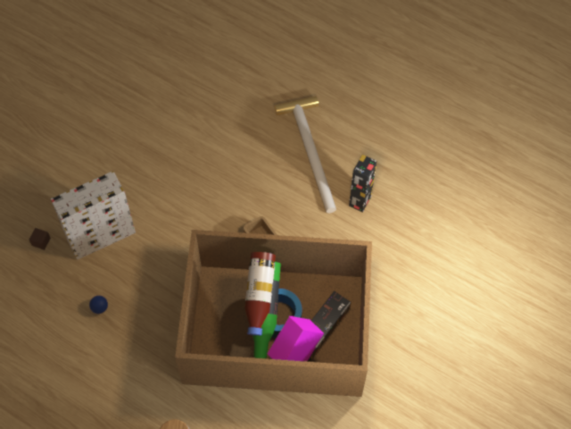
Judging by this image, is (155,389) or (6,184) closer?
(155,389)

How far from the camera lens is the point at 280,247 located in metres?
2.29

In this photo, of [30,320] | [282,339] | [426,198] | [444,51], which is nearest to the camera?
[282,339]

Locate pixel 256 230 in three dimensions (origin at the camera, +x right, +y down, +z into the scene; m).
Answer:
(-0.070, 0.037, 2.459)

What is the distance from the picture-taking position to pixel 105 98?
264.1 centimetres

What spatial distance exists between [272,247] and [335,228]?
0.757 ft

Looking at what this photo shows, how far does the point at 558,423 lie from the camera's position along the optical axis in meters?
2.24

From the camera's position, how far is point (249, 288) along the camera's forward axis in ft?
7.22

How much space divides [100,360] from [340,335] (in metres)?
0.55

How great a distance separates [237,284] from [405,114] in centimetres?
63.4

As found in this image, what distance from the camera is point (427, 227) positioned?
2.47 m

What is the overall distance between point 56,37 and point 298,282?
3.149 feet

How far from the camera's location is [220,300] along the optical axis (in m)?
2.37

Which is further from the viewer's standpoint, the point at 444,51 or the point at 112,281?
the point at 444,51

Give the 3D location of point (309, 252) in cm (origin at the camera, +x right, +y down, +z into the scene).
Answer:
(5.3, 8.5, 230.5)

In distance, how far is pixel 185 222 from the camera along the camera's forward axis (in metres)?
2.47

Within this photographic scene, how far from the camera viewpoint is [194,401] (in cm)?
226.0

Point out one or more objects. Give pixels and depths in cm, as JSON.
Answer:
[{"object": "hammer", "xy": [309, 144], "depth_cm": 254.7}, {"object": "box", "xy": [94, 214], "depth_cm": 229.7}]
